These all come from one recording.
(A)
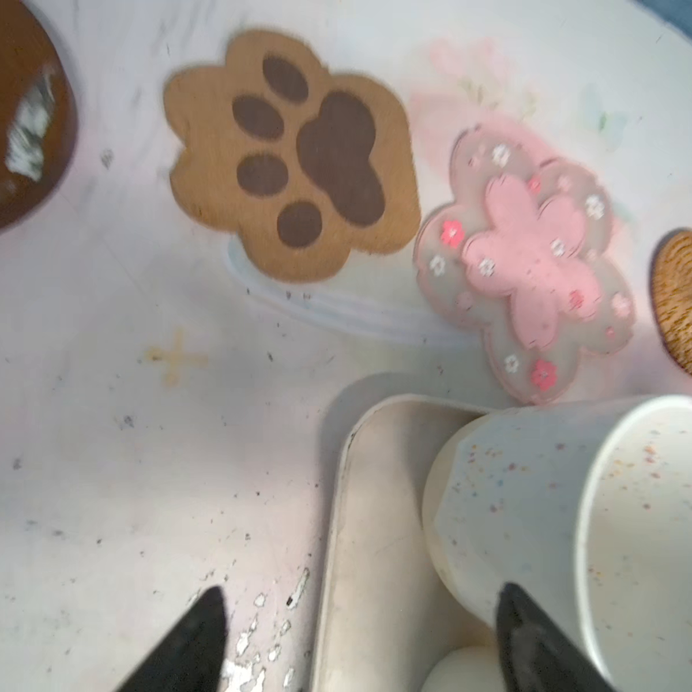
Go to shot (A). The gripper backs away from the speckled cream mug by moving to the left.
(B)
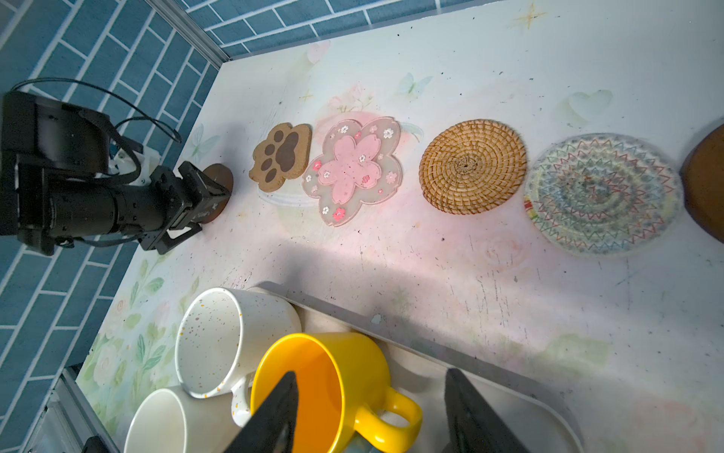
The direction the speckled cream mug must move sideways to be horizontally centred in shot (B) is right.
